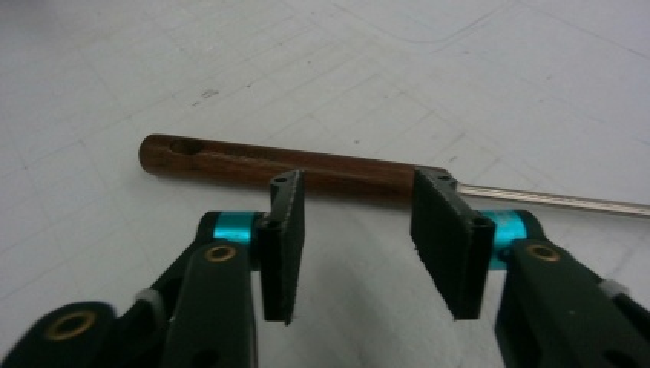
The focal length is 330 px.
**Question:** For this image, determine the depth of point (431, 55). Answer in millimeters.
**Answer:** ~191mm

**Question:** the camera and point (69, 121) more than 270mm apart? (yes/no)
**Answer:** No

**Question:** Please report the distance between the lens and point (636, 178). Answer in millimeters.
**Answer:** ~137mm

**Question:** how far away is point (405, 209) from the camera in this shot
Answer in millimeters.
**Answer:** ~128mm

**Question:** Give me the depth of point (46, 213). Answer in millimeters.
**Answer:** ~134mm

